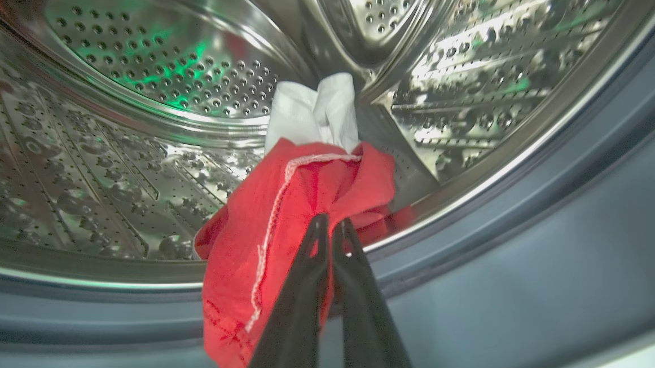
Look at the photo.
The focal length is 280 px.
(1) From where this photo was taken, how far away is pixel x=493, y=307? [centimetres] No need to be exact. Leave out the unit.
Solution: 13
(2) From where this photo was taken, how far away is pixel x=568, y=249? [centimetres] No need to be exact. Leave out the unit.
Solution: 11
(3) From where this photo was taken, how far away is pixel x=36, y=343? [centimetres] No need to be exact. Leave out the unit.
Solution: 12
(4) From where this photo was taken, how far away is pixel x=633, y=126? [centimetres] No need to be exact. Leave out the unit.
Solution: 10
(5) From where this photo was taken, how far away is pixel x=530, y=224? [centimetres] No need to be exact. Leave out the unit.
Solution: 13
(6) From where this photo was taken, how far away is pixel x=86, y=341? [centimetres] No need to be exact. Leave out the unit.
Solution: 13
